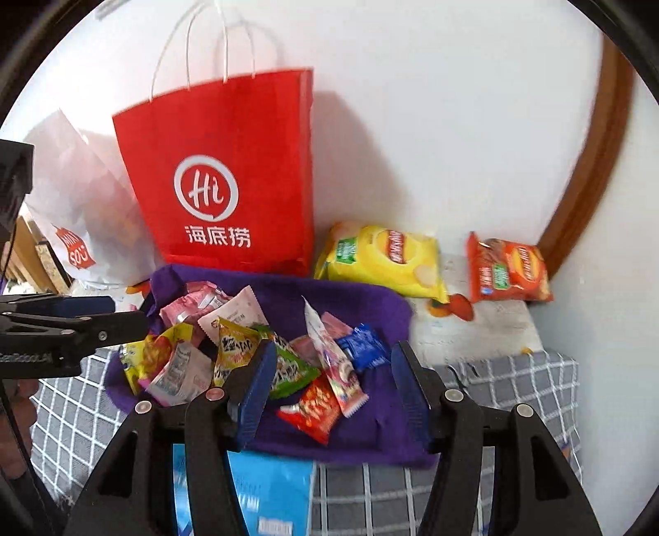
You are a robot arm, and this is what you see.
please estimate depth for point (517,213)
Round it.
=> about 36 cm
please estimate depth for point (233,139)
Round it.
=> about 20 cm
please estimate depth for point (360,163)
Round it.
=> about 33 cm
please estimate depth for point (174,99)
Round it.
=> about 16 cm
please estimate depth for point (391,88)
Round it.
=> about 24 cm
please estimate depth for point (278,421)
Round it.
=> about 22 cm
